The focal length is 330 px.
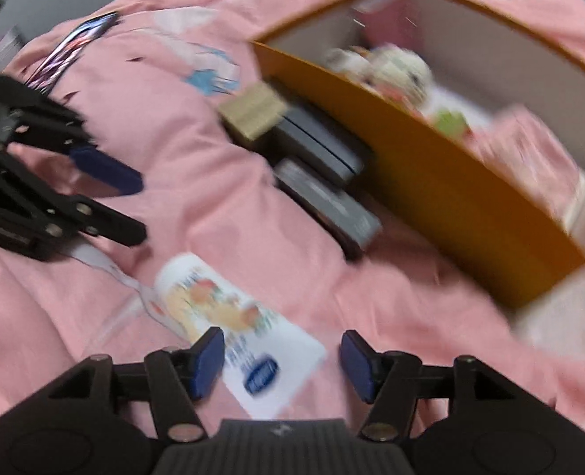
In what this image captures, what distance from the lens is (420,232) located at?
25.7 centimetres

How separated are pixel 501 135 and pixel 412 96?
8.1cm

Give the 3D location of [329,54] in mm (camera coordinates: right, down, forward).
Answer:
(40, -194, 312)

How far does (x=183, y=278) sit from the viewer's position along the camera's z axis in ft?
0.60

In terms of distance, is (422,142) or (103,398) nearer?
(103,398)

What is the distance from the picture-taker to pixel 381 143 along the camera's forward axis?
0.22m

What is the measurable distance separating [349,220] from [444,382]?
6.33 inches

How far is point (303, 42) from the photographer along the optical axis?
0.28 metres

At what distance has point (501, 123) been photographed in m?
0.22

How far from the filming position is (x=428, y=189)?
0.685 feet

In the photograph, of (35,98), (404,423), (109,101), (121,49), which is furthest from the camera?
(121,49)

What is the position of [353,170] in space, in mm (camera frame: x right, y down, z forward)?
(42, -47, 225)

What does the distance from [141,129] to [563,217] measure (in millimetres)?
321

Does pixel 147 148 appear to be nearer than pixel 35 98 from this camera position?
No

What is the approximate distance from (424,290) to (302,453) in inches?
7.66

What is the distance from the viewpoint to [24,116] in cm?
13.9

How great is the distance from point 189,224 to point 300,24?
211mm

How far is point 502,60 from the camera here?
0.866 feet

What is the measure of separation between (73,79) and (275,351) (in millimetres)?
285

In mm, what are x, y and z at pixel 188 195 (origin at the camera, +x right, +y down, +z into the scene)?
(-70, -29, 218)

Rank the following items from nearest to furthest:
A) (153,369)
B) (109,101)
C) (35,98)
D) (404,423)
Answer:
(404,423) → (153,369) → (35,98) → (109,101)

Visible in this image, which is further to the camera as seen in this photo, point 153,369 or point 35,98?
point 35,98

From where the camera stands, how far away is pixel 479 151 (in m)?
0.21
